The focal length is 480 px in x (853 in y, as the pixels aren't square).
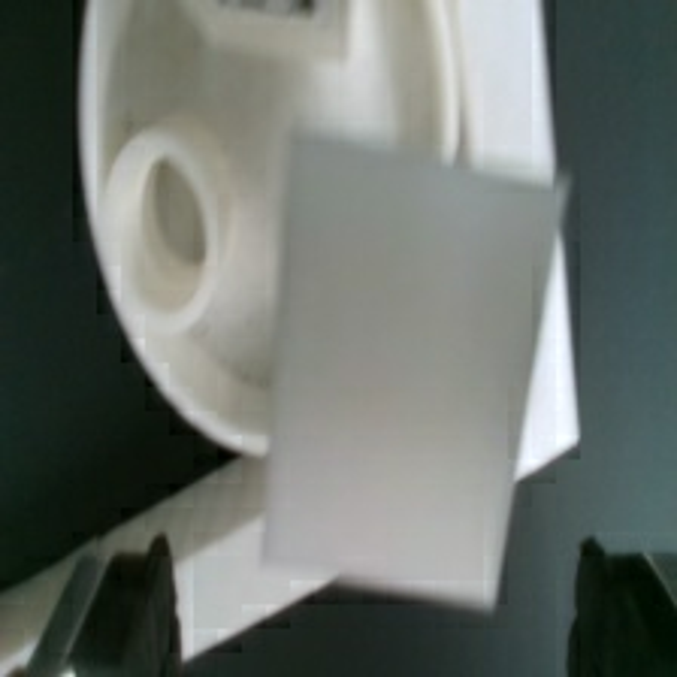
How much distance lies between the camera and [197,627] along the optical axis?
6.21 inches

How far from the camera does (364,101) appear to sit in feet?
0.479

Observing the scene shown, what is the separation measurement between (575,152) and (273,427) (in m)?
0.131

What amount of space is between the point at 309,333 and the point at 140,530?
0.137 m

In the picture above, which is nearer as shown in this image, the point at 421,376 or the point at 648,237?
the point at 421,376

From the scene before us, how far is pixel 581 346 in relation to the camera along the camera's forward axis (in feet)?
0.566

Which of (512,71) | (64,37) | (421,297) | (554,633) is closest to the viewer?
(421,297)

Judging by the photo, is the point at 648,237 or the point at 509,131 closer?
the point at 509,131

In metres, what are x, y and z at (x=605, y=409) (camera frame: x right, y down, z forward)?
(0.097, 0.016, 0.177)

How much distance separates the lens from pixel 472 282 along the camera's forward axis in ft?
0.214

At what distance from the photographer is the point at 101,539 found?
0.186 metres

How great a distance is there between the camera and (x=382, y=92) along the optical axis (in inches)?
5.71

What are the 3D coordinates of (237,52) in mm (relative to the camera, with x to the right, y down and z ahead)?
(-32, -48, 146)

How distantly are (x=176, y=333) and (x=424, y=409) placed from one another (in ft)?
0.344

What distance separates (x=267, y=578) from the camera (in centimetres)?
15.4

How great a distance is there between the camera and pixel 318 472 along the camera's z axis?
0.072 m

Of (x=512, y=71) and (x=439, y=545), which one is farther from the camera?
(x=512, y=71)

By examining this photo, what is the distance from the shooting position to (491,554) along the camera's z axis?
0.073 m

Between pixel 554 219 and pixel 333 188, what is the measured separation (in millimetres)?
30

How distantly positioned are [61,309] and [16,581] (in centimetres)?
7.1

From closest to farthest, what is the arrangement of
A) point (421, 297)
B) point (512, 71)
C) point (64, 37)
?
point (421, 297) → point (512, 71) → point (64, 37)

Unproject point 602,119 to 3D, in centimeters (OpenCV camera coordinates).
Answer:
(8.5, -3.9, 15.7)

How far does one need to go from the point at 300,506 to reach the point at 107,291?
124mm
